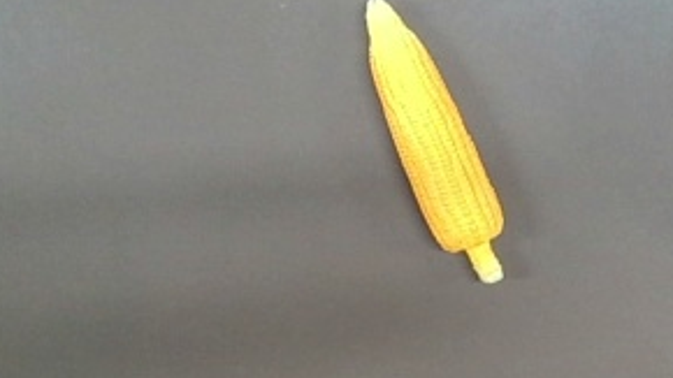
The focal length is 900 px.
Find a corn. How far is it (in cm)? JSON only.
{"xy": [453, 191], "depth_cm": 59.6}
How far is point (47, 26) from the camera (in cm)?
62.1
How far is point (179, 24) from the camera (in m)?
0.619
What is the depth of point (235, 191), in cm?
63.8
